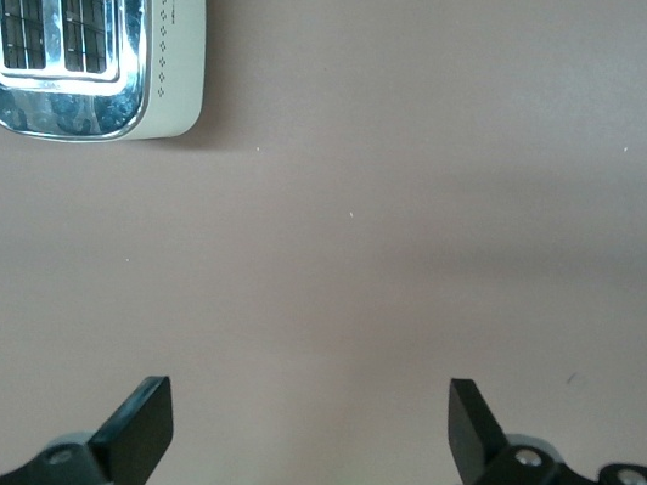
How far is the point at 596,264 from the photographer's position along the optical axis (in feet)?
1.920

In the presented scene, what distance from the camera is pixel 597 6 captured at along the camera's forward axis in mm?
518

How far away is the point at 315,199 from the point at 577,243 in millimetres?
334

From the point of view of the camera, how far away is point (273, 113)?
567 mm

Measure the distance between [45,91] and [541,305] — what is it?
0.595 meters

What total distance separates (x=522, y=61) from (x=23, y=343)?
2.430ft

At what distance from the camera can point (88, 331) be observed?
646 millimetres

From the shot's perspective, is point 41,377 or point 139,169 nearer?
point 139,169

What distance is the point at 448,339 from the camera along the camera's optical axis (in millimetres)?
619

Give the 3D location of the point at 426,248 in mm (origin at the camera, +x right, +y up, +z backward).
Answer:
(130, -8, -593)

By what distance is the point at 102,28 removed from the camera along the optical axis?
41.8cm

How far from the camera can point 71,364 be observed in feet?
2.162

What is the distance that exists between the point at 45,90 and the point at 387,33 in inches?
14.10

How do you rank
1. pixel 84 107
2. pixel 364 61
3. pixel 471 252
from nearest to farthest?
1. pixel 84 107
2. pixel 364 61
3. pixel 471 252

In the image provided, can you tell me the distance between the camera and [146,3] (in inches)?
14.91

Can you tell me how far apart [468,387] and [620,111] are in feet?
1.788

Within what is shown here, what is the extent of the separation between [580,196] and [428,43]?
0.264 metres

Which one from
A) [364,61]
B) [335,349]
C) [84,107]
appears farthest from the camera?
[335,349]

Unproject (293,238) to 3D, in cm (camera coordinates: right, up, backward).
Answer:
(-3.7, 0.5, -60.1)

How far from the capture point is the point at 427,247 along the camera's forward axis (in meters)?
0.593

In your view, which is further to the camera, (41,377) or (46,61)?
(41,377)

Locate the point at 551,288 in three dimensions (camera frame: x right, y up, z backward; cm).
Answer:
(29.3, -5.9, -59.6)

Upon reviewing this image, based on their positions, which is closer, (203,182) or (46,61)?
(46,61)
